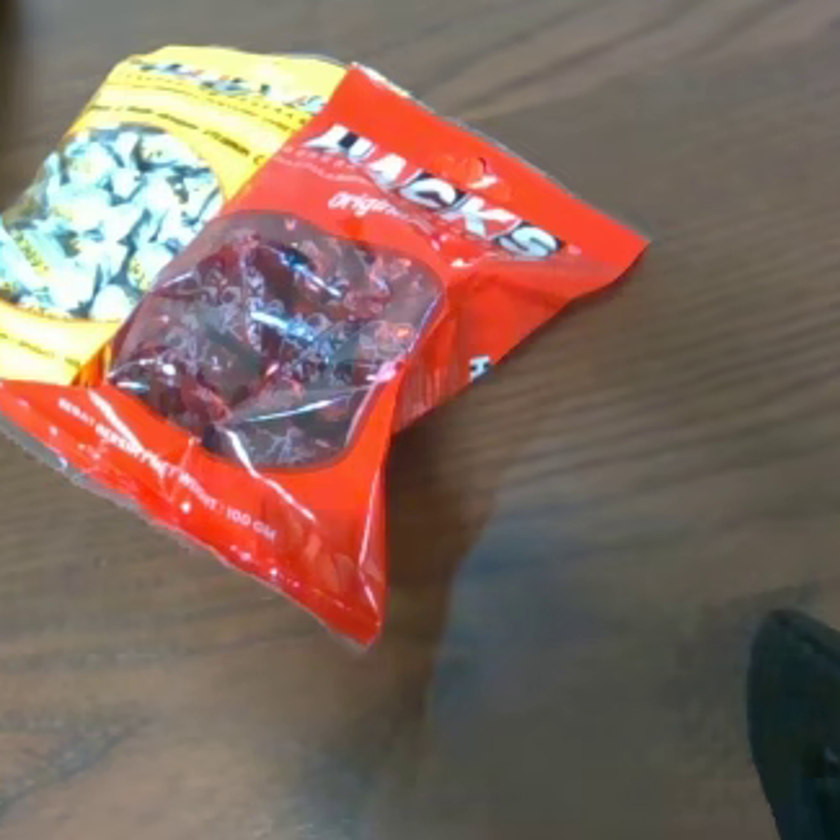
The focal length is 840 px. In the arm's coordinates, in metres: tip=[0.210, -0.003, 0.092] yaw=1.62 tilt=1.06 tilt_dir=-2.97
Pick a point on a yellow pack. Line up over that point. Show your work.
Yellow pack: pixel (192, 115)
Spot straight below the gripper: (422, 813)
Error right in the image ≈ -0.064 m
Error up in the image ≈ 0.210 m
Image right, in the arm's axes = (cos(yaw), sin(yaw)) = (cos(1.62), sin(1.62)) = (-0.049, 0.999)
Image up, in the arm's axes = (-sin(yaw), cos(yaw)) = (-0.999, -0.049)
Move = error right * image right + error up * image up = -0.064 * (-0.049, 0.999) + 0.210 * (-0.999, -0.049) = (-0.207, -0.074) m
Goal = tip + move = (0.210, -0.003) + (-0.207, -0.074) = (0.003, -0.077) m
Length of the move = sqrt((-0.207)^2 + (-0.074)^2) = 0.220 m
Lined up already (within 0.02 m)? 0.220 >= 0.02, so no
